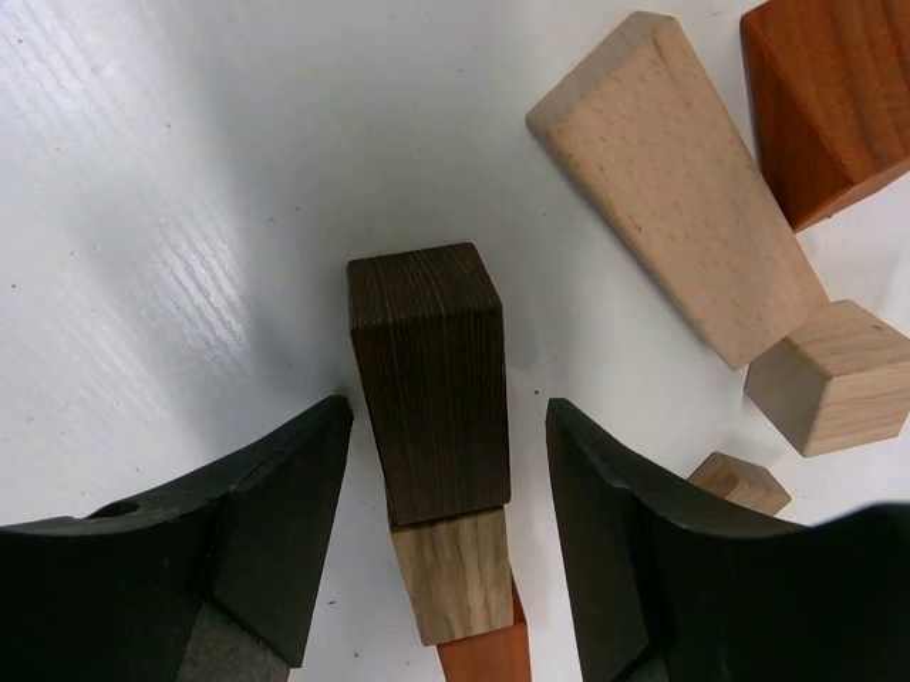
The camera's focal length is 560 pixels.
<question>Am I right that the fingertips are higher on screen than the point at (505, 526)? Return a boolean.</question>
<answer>true</answer>
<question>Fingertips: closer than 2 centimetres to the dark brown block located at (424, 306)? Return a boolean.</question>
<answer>false</answer>
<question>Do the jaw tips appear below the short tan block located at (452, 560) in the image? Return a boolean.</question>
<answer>false</answer>
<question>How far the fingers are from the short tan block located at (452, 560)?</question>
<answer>4.0 centimetres</answer>
